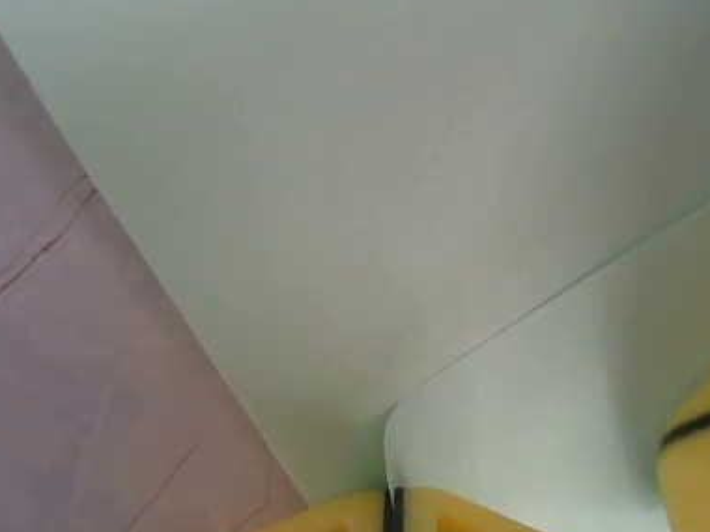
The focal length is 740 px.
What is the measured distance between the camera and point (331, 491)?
90mm

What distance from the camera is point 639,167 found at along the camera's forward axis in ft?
0.303

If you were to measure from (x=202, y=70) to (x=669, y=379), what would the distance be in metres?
0.075

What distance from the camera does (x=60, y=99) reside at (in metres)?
0.072

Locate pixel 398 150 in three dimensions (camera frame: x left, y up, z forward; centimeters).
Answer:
(-0.5, 1.3, 8.3)

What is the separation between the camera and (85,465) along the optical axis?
8.1cm

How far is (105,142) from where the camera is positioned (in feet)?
0.241

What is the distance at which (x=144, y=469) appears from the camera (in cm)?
8.3

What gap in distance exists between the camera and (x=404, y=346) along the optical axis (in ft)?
0.290

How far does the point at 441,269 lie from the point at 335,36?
2.9 cm

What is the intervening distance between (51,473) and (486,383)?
0.051 metres

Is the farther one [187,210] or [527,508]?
[527,508]

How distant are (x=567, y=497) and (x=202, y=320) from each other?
0.186 feet

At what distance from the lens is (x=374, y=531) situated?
0.078 m

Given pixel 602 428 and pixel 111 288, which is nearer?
pixel 111 288

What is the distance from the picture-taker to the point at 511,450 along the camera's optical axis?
96mm

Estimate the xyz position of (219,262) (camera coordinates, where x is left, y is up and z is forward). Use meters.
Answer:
(0.014, 0.000, 0.080)

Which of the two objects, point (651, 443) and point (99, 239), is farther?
point (651, 443)

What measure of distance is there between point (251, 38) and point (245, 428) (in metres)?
0.043

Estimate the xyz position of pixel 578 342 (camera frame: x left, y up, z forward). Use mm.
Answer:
(-29, -10, 96)
